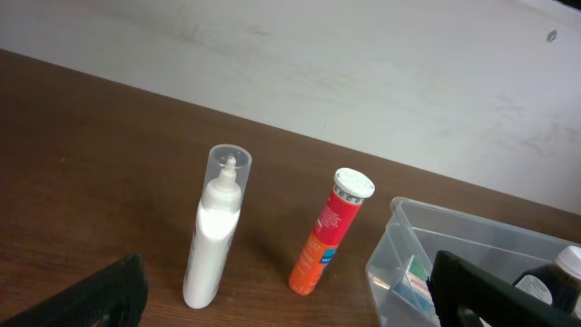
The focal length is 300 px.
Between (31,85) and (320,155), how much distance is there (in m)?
0.49

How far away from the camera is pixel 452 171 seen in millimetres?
704

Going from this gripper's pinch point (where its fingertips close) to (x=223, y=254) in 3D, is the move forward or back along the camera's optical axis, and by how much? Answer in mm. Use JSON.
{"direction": "forward", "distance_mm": 125}

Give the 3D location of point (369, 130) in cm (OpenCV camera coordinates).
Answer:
(17.1, -7.3, 64.1)

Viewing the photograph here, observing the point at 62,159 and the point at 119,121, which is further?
the point at 119,121

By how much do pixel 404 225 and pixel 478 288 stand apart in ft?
0.72

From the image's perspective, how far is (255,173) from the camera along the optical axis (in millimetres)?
452

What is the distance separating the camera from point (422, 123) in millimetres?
638

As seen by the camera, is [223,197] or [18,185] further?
[18,185]

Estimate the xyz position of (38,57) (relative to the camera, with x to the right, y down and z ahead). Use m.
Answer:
(-0.462, -0.195, 0.533)

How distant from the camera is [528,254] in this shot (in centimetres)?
35.7

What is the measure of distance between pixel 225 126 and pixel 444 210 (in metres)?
0.39

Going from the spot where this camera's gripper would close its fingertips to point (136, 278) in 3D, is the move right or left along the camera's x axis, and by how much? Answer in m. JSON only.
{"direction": "left", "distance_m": 0.047}

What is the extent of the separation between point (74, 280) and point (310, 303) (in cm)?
20.6

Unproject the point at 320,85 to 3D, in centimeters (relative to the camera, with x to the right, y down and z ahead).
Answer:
(5.7, -15.6, 58.9)

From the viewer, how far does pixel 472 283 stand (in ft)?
0.24

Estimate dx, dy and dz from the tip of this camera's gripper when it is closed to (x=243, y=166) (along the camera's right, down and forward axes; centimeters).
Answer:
(-3.2, -3.2, 11.1)

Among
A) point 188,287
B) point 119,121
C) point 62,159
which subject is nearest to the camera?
point 188,287

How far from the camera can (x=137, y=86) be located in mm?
570

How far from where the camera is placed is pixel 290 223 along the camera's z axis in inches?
15.03

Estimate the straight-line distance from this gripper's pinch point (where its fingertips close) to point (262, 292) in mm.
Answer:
211

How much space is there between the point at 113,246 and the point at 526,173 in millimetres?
870

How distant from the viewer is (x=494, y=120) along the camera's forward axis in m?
0.64

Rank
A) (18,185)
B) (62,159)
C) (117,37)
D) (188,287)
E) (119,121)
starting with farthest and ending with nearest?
1. (117,37)
2. (119,121)
3. (62,159)
4. (18,185)
5. (188,287)

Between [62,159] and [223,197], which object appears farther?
[62,159]

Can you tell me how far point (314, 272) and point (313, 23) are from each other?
1.438 feet

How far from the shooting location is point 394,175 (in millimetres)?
611
